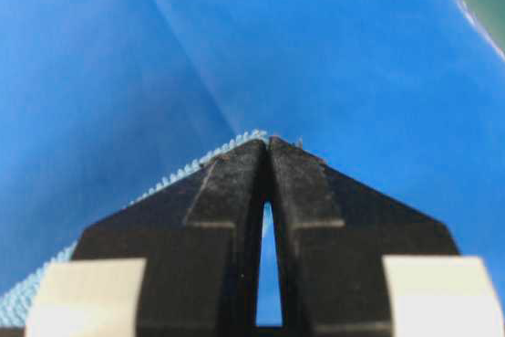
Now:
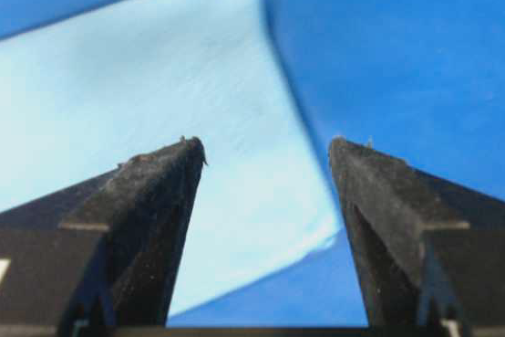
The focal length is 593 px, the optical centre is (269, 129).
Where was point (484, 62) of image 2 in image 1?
[328, 51]
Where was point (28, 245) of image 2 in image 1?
on the gripper
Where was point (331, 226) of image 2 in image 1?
hidden
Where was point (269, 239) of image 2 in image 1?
hidden
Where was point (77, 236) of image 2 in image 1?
on the gripper
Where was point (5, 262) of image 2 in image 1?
on the gripper
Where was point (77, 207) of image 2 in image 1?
on the gripper
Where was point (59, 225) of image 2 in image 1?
on the gripper
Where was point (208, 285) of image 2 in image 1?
hidden
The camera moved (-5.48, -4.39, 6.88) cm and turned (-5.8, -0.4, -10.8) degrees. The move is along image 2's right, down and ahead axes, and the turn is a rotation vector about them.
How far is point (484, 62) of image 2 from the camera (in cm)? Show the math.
Same point in image 1: (328, 51)
Lens distortion: small
Without the rotation = (328, 51) rotated by (5.8, 0.4, 10.8) degrees = (353, 2)
Shift in x = 353 - 484 = -131 px
Pixels from centre = 353 - 269 = 84 px
Depth = (focal length × move right - pixels from centre × move ahead) / shift = (593 × (-5.48) - 84 × 6.88) / (-131) = (-3249.64 - 577.92) / (-131) = -3827.56 / (-131) = 29.2 cm
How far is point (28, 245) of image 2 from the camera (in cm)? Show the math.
Same point in image 1: it moves with the camera, so can't triangulate
Estimated depth ≈ 8.3 cm
